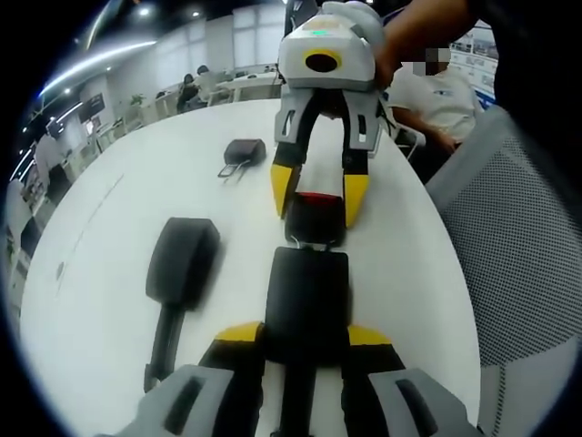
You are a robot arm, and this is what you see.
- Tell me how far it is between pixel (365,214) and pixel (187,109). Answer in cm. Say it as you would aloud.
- Four hundred thirty-three centimetres
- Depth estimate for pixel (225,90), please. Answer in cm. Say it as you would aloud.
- One hundred eighty-six centimetres
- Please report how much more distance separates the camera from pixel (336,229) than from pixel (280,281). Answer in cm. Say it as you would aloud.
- Five centimetres
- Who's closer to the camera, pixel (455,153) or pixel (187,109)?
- Pixel (455,153)
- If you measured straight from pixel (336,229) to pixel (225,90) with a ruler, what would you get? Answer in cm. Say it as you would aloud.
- Two hundred seventy-one centimetres
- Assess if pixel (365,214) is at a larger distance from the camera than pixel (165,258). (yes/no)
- Yes
